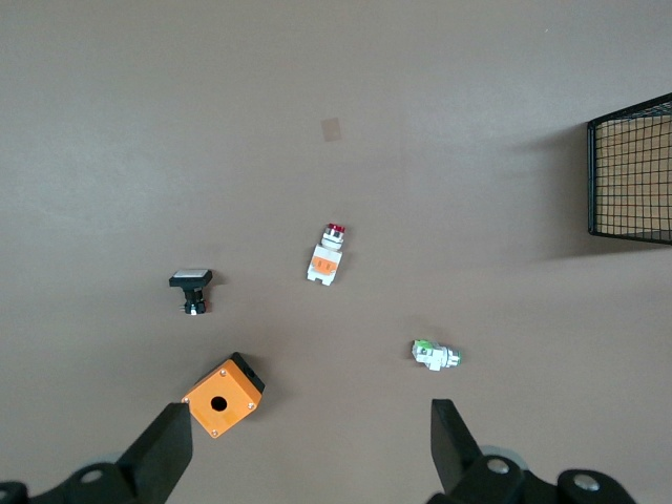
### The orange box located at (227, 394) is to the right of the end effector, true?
No.

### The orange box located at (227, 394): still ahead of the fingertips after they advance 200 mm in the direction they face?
Yes.

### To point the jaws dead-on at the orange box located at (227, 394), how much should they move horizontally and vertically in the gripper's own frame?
Left: 139 mm, down: 153 mm.

